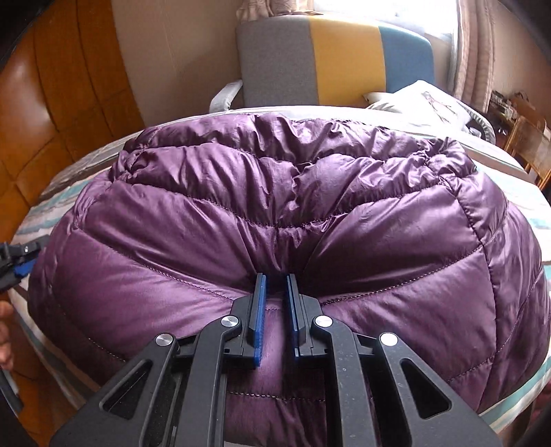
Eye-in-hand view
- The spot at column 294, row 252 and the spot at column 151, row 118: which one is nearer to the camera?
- the spot at column 294, row 252
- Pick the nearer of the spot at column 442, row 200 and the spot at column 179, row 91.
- the spot at column 442, row 200
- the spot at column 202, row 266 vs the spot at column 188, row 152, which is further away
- the spot at column 188, row 152
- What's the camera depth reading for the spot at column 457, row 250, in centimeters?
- 8.9 cm
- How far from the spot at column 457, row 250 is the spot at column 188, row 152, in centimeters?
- 20.0 cm
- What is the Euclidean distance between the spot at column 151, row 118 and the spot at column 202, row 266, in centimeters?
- 171.6 cm
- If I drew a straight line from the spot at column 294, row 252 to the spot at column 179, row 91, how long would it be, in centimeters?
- 154.6 cm
